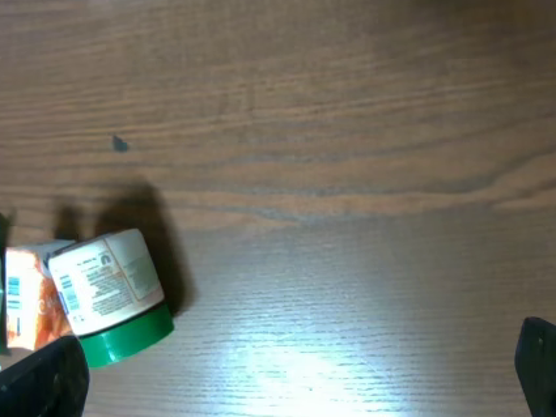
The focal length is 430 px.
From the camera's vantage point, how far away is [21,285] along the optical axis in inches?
12.20

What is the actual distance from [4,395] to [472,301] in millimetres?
297

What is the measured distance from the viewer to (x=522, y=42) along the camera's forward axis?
0.935 feet

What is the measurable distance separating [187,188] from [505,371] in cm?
27.3

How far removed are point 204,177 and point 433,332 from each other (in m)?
0.208

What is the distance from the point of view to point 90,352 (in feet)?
0.941

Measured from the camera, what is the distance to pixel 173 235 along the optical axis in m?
0.341

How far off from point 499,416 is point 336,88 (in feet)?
0.877

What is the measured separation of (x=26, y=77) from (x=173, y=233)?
18.2 cm

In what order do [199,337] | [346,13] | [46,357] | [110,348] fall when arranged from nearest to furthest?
1. [46,357]
2. [110,348]
3. [346,13]
4. [199,337]

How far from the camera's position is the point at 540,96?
28.5cm

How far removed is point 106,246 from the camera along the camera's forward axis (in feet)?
0.941

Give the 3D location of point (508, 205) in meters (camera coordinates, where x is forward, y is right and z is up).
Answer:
(0.293, 0.162, 0.002)

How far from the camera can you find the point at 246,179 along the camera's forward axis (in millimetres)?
327

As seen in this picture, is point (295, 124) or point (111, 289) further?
point (295, 124)

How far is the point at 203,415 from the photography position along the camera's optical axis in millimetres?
346

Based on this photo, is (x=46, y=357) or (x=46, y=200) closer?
(x=46, y=357)

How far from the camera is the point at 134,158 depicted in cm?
34.4

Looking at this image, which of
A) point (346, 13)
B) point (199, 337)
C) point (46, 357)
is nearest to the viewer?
point (46, 357)

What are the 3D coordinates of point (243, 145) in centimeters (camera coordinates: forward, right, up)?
(32.6, -2.6, 4.8)

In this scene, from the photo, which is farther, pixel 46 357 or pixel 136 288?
pixel 136 288

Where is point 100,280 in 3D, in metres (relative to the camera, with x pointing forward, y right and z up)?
(0.283, -0.117, -0.048)

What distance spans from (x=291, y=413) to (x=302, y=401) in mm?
14
